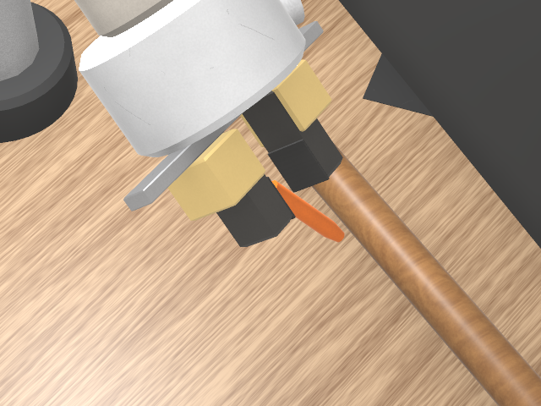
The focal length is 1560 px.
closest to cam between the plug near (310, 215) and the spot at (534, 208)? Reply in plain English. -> Going with the plug near (310, 215).
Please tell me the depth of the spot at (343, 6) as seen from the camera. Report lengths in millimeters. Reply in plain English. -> 953 mm, roughly.
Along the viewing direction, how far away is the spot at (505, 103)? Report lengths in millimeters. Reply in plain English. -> Depth: 808 mm.
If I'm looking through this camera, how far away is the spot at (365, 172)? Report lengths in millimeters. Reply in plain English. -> Close to 874 mm.
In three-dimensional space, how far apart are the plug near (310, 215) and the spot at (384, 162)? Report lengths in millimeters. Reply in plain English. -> The distance is about 262 mm.
